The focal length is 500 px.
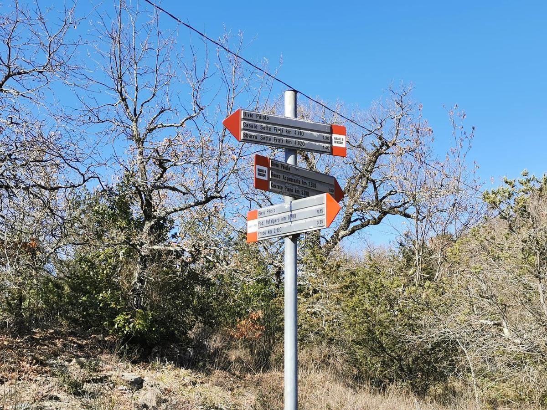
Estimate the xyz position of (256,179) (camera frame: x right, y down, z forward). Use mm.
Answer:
(-136, -210, 4066)

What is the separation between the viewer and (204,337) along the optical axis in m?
11.2

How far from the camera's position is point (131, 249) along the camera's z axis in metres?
9.82

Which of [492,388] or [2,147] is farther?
[492,388]

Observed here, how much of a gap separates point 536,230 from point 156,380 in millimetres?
6135

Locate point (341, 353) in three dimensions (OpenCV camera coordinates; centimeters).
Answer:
(139, 304, 1023)

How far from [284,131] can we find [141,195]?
244 inches

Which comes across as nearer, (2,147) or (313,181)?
(313,181)

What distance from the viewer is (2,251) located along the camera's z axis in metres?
7.57

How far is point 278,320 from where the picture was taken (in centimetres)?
1200

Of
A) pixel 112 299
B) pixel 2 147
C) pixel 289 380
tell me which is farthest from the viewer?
pixel 112 299

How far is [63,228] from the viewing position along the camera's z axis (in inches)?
334

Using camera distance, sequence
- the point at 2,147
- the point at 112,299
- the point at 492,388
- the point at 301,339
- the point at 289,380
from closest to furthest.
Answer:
the point at 289,380 → the point at 2,147 → the point at 492,388 → the point at 112,299 → the point at 301,339

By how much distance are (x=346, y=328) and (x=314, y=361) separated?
61.1 inches

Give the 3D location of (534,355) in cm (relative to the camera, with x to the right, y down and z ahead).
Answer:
(366, 212, 701)

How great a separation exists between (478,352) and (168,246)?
5.88 m

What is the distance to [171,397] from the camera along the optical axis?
742 cm

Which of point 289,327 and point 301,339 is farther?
point 301,339

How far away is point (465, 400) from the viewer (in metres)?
8.22

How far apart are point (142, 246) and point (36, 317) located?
8.12ft

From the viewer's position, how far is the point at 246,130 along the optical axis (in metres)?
4.28

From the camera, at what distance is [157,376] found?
26.8ft

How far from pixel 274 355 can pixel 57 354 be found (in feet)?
15.4
